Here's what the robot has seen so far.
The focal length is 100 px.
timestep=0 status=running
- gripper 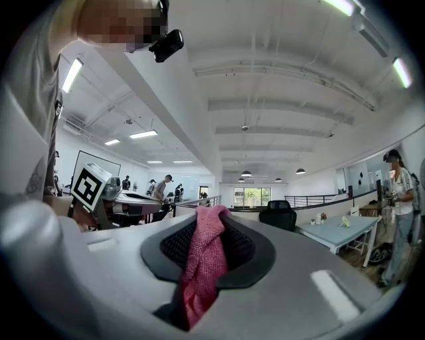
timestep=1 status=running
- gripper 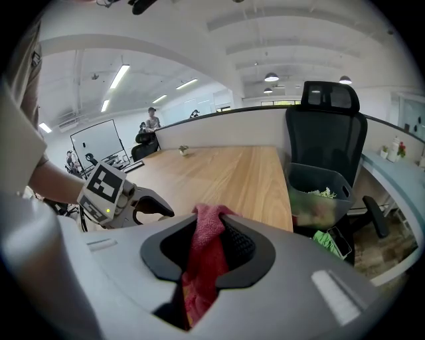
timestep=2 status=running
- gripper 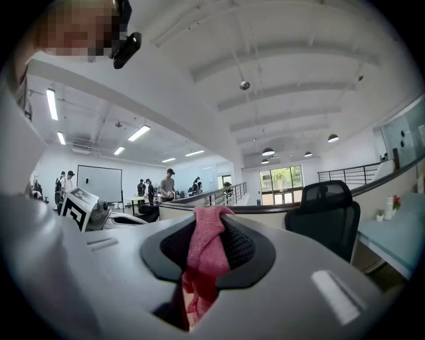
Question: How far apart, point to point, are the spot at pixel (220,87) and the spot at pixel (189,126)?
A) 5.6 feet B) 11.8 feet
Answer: A

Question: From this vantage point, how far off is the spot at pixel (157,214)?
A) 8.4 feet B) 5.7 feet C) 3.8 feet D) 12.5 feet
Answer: C

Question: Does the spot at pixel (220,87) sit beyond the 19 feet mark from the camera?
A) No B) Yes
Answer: A

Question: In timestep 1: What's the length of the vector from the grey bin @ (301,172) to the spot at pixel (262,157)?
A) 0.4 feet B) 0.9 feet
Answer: B

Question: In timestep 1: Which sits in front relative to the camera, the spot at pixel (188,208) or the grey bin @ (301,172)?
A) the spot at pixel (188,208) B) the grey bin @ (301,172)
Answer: A

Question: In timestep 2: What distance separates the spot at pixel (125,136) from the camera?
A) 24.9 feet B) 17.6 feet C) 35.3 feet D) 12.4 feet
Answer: D

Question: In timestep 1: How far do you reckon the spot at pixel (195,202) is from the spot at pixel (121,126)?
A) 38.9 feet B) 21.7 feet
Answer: B

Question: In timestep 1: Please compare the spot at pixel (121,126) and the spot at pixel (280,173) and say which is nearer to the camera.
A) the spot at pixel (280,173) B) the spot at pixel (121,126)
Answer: A

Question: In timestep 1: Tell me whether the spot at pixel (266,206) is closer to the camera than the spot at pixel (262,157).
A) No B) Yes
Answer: B

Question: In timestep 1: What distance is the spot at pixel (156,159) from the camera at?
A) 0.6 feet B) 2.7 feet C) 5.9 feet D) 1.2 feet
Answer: B

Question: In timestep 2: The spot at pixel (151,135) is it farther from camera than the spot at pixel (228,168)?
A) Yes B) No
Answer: B

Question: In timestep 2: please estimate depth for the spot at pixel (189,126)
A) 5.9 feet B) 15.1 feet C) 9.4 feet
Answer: A

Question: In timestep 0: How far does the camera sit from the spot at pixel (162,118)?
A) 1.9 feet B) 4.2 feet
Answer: B

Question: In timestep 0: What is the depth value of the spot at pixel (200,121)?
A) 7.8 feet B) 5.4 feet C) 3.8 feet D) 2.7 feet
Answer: A

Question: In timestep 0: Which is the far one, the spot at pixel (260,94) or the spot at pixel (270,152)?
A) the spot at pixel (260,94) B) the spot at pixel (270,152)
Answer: B

